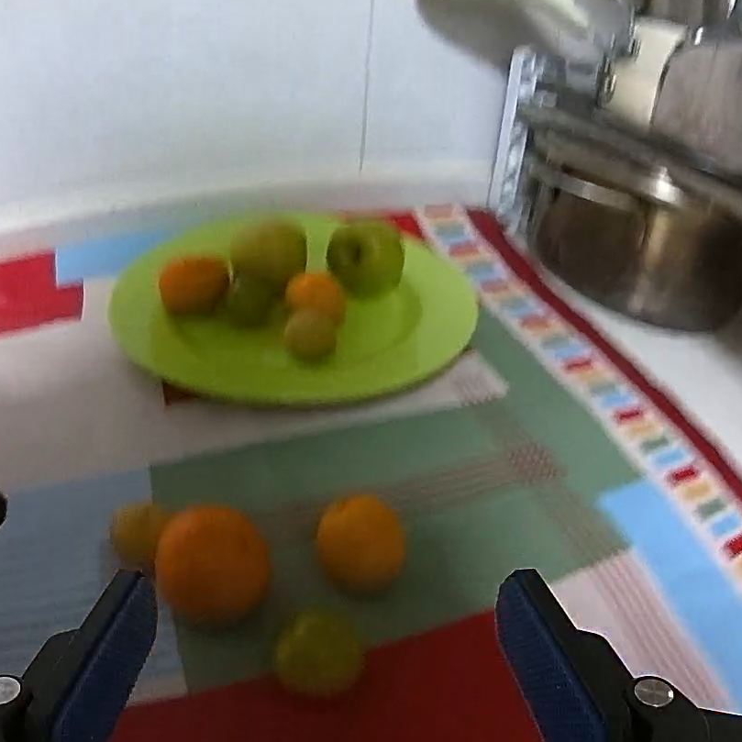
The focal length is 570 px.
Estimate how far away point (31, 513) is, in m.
0.22
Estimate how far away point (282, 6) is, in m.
0.33
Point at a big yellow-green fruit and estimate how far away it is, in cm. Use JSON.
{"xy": [315, 653], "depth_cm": 15.8}
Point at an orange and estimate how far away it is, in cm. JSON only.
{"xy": [214, 566], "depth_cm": 16.9}
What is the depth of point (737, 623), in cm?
18.4
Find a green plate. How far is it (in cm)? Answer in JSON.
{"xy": [397, 338], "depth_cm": 31.5}
